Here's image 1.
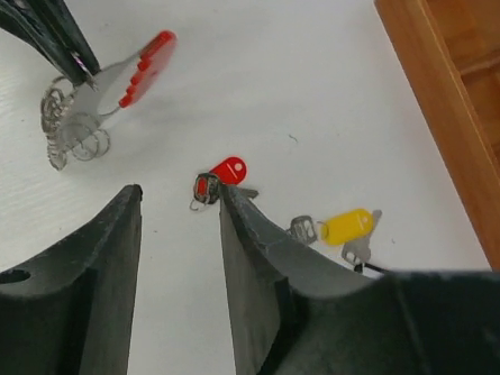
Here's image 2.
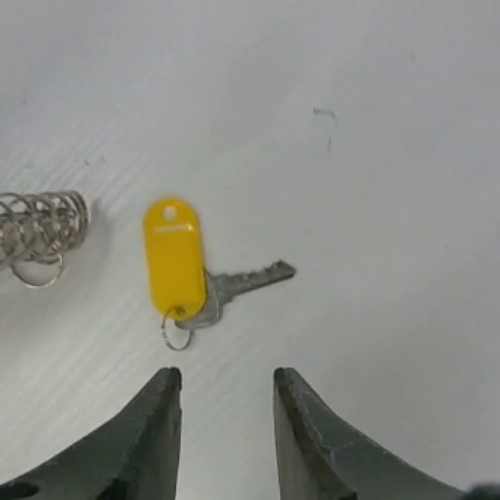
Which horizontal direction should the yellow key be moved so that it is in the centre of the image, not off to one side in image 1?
left
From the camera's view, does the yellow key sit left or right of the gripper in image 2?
left
